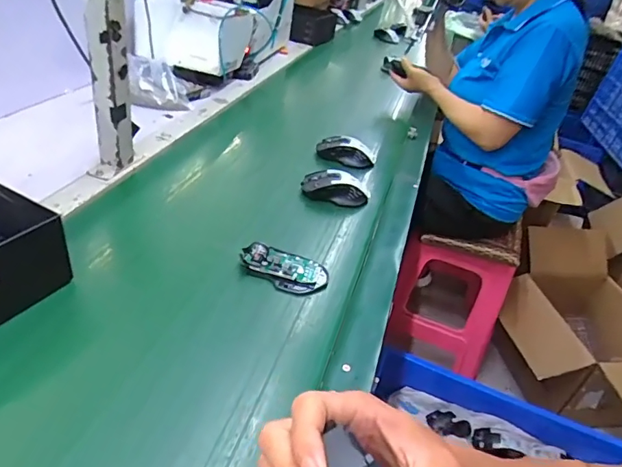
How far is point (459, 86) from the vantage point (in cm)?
111.8

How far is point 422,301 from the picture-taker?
1.816 m

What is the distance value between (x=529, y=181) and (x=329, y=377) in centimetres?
85.9

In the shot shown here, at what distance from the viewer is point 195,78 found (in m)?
1.104

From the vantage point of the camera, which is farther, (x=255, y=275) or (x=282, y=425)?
(x=255, y=275)

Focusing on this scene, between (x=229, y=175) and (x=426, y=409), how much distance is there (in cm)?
73.7

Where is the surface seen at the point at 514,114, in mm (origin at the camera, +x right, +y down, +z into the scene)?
(441, -259, 1015)

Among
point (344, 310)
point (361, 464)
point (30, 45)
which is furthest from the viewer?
point (30, 45)

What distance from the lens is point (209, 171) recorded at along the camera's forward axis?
1.013 m

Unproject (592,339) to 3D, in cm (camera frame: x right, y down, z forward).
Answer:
(95.5, 35.9, 158.9)

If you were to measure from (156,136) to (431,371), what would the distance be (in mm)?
816

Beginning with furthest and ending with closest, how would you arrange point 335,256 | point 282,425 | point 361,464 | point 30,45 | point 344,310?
point 30,45 → point 335,256 → point 344,310 → point 282,425 → point 361,464

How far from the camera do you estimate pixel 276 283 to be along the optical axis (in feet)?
1.951

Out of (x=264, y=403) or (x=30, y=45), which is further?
(x=30, y=45)

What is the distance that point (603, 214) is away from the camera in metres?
2.051

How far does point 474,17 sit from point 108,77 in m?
2.173

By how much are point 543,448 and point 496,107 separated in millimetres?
778

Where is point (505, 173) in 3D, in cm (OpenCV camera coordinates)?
(45.9, -14.1, 110.8)

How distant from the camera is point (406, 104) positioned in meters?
1.201

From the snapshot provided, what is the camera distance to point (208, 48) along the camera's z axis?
120.9cm

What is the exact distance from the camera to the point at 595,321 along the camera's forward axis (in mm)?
1561

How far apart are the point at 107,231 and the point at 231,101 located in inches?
17.84

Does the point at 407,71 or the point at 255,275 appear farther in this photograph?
the point at 407,71
